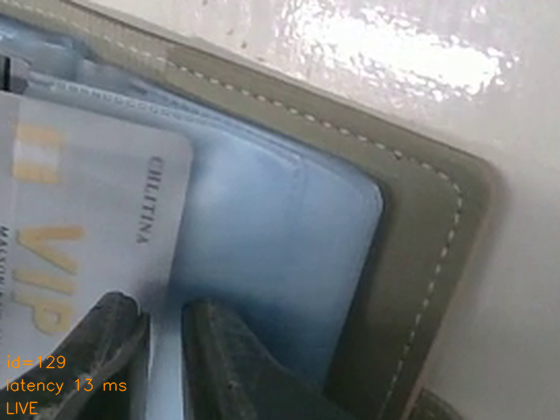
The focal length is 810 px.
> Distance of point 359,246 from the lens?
12.7 cm
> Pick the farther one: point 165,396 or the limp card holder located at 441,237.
point 165,396
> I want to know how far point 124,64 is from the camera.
14.1 cm
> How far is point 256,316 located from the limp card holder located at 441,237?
3.5 cm
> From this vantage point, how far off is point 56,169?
14.1 cm
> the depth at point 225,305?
14.2 cm
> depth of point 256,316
13.9 cm
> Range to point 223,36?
13.3 cm
